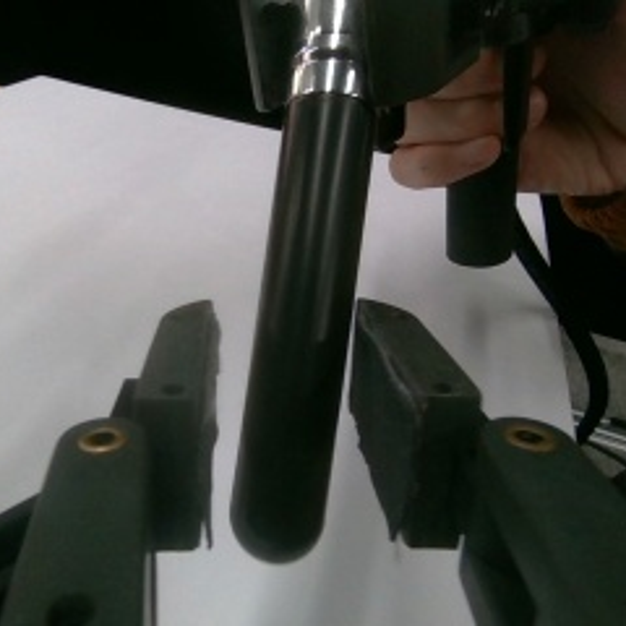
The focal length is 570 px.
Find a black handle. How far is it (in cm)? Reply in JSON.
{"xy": [316, 230], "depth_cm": 8.8}
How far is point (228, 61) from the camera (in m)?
0.971
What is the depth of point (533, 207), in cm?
45.8
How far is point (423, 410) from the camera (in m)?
0.073
